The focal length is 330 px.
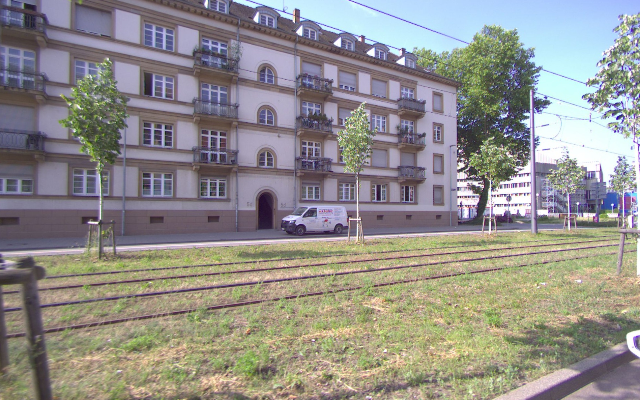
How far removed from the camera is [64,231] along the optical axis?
19352 millimetres

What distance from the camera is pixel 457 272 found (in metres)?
8.03

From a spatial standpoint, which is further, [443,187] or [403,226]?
[443,187]

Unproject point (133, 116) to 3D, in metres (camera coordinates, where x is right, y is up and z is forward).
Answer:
(-11.91, 5.15, 21.33)

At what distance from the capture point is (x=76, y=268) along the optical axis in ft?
28.0

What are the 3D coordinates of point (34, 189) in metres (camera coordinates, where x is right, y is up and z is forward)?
(-16.09, 0.58, 18.80)

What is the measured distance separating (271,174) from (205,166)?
16.4ft

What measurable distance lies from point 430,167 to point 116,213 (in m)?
28.1

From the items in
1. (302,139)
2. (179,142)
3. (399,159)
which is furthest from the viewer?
(399,159)

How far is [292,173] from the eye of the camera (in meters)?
26.7

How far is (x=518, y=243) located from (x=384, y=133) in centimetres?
1820

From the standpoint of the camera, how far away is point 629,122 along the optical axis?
671cm

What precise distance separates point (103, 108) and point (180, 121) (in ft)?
43.1

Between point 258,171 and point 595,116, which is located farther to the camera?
point 258,171

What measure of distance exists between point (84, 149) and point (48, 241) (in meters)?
9.37

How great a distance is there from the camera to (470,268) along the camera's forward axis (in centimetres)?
848

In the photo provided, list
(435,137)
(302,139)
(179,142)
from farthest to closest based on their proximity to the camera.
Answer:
(435,137), (302,139), (179,142)

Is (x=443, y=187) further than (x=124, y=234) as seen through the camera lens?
Yes

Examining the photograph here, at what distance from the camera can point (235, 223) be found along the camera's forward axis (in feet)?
79.6

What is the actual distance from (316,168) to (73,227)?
1648cm

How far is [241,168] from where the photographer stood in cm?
2467

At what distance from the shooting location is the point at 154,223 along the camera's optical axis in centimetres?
2172

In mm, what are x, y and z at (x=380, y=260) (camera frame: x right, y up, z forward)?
(1848, -1768, 10027)
